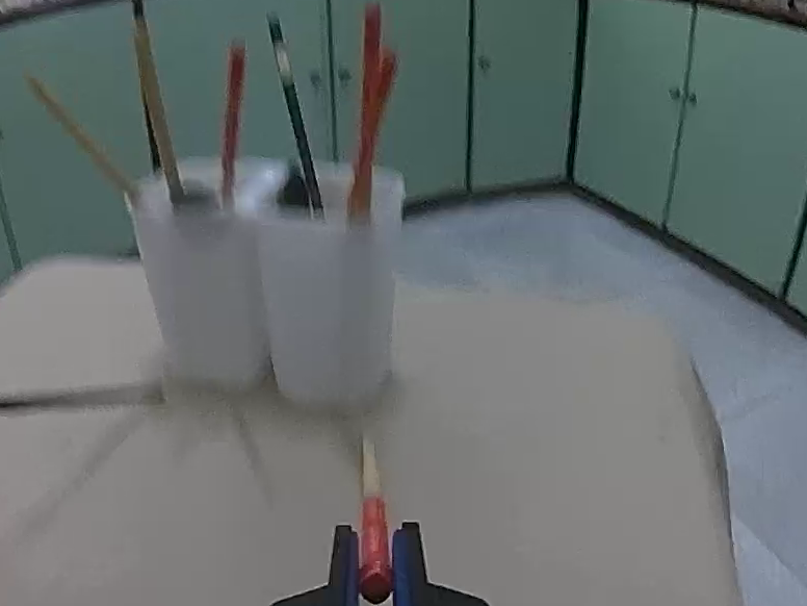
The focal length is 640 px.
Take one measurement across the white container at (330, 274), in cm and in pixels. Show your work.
Real size ≈ 14.1 cm
Opposite edges: (314, 406), (333, 164)
Size in pixels = √((333 − 314)² + (406 − 164)²) = 243 px
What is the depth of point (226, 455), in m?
0.341
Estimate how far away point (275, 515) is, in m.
0.304
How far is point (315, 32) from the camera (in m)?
1.494
